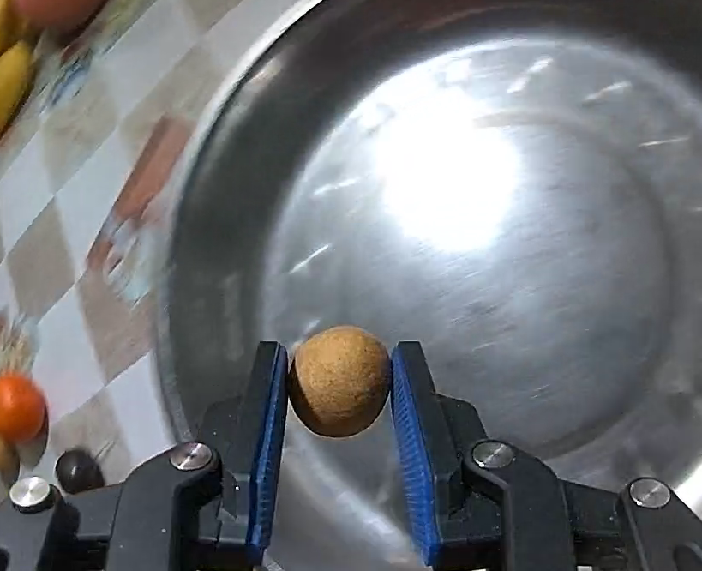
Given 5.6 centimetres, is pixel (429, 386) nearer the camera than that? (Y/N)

N

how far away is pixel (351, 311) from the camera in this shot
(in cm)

About 18.5 centimetres from the camera.

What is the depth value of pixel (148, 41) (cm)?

Estimated at 25.7 centimetres.

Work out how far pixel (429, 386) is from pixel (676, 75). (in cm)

Roughly 12.8 centimetres in a straight line.

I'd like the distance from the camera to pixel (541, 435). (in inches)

Somewhere near 6.0 inches.

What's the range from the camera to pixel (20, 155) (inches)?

I'd say 12.0 inches.

